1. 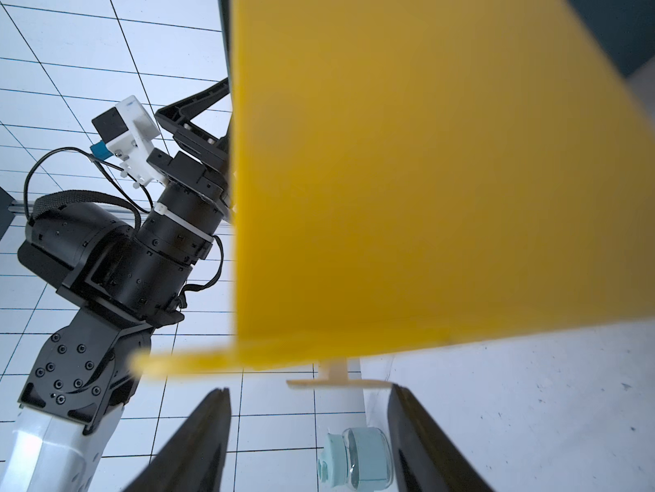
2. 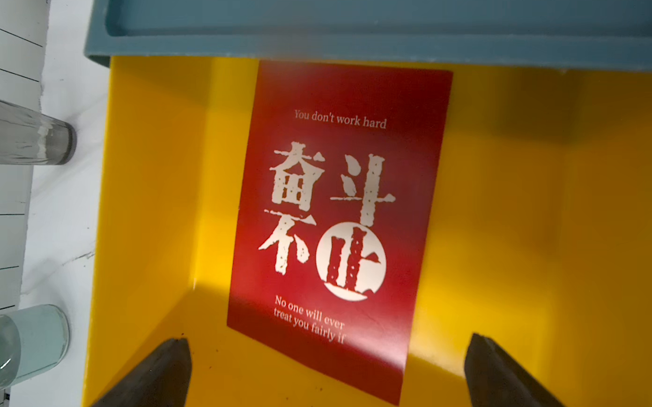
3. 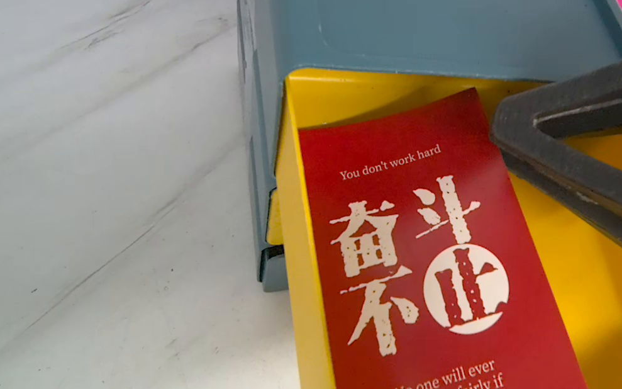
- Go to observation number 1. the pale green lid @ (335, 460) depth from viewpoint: 17.7 in.
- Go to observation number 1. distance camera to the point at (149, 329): 9.3 in.
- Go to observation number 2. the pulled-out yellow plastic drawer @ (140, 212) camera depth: 6.2 in.
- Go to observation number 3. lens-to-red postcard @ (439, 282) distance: 5.5 in.
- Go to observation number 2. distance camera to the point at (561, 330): 4.7 in.
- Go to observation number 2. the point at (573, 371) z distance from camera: 4.3 in.
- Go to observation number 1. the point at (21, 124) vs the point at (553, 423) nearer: The point at (553, 423).
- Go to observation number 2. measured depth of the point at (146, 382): 3.1 in.
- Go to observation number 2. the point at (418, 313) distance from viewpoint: 5.8 in.
